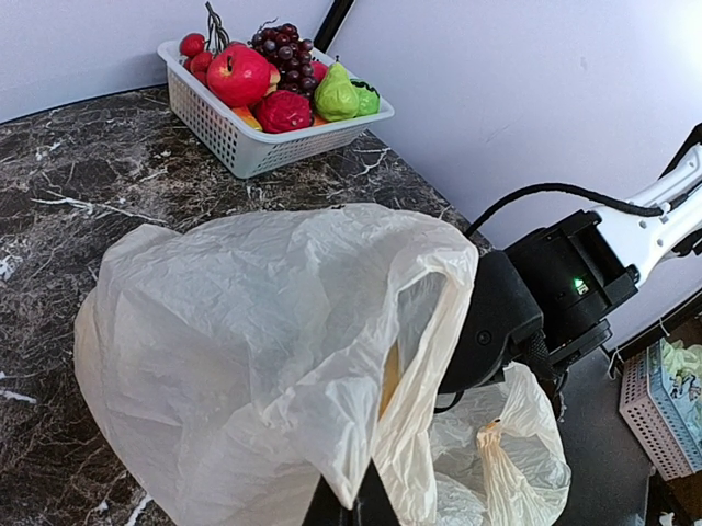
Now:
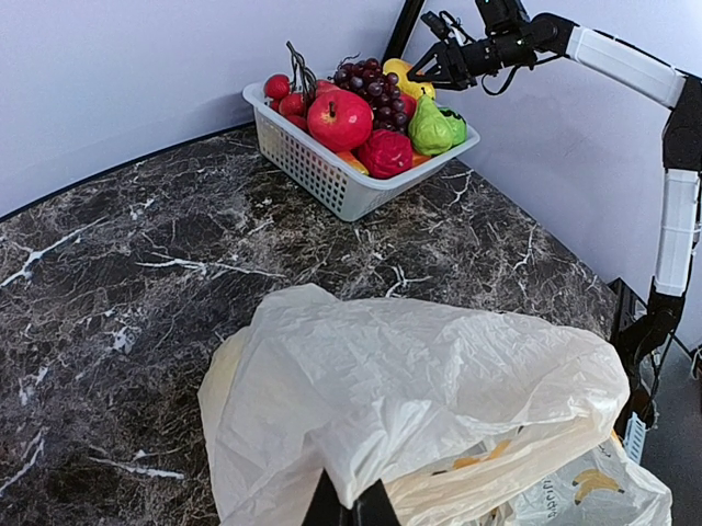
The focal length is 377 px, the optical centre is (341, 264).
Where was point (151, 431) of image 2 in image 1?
[14, 354]
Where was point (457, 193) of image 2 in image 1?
[367, 166]
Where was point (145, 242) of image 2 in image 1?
[43, 181]
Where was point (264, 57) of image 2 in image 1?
[186, 18]
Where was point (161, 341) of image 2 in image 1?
[38, 271]
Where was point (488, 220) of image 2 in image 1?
[395, 195]
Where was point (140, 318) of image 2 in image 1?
[24, 249]
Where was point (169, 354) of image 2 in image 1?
[42, 284]
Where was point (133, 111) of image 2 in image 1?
[55, 59]
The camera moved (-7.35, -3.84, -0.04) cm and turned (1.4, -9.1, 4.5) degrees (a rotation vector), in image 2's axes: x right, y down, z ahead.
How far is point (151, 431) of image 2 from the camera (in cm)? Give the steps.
Match in image 1: (14, 354)
Lens distortion: too large to triangulate
Estimated depth ≈ 27.3 cm
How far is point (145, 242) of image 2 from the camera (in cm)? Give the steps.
Match in image 1: (43, 181)
Lens distortion: too large to triangulate
Estimated depth ≈ 39.2 cm
